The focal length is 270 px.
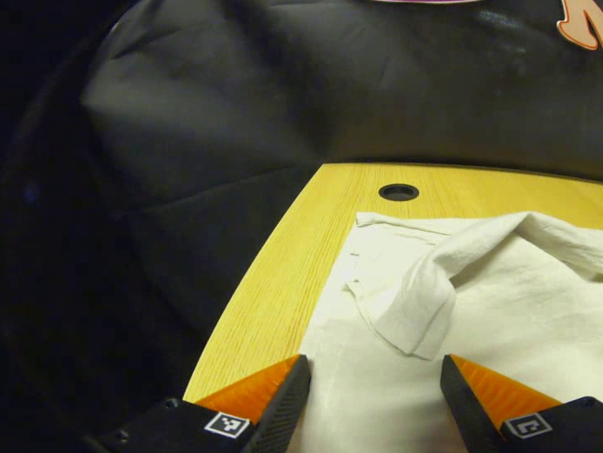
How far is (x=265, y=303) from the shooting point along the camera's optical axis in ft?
0.638

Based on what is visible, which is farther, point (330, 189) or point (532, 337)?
point (330, 189)

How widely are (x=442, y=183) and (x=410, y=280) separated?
24.9 centimetres

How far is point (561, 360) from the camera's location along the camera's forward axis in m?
0.074

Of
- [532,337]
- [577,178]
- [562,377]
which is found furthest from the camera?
[577,178]

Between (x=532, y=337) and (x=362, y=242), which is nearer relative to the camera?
(x=532, y=337)

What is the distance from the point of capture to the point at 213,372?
0.469 feet

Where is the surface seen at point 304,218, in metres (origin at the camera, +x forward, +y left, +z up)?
(0.306, -0.003, 0.010)

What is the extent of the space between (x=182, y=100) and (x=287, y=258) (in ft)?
1.137

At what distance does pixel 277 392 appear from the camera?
96 millimetres

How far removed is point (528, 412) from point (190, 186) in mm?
503

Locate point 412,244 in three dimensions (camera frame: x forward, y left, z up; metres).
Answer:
(0.205, -0.092, -0.016)

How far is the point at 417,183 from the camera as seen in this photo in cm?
33.8

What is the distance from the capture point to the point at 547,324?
97 millimetres

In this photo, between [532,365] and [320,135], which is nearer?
[532,365]

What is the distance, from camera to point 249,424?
67mm

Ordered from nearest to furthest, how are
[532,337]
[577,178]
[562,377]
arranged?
1. [562,377]
2. [532,337]
3. [577,178]

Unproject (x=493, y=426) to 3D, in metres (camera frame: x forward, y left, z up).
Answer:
(0.047, -0.058, -0.078)

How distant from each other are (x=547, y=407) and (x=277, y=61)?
1.574ft

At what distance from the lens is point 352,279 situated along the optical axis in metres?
0.187

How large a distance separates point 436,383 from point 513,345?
0.053 meters

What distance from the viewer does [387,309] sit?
148 millimetres

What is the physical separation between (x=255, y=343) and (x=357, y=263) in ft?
0.341
